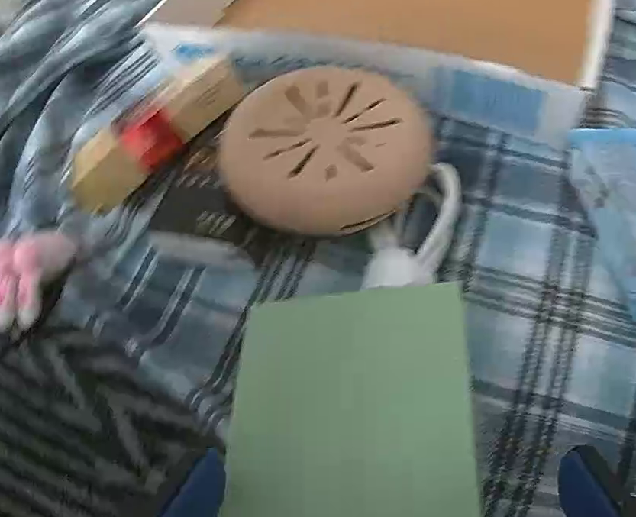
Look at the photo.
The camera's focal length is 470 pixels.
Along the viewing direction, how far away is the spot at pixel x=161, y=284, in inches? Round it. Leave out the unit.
8
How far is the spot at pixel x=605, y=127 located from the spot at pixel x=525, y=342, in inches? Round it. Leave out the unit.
5
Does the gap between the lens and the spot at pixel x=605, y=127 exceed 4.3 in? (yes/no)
yes
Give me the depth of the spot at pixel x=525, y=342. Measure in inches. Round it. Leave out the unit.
6
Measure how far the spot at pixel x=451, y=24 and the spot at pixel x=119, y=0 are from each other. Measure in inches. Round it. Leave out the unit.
11
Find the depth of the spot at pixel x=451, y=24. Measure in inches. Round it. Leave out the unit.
9
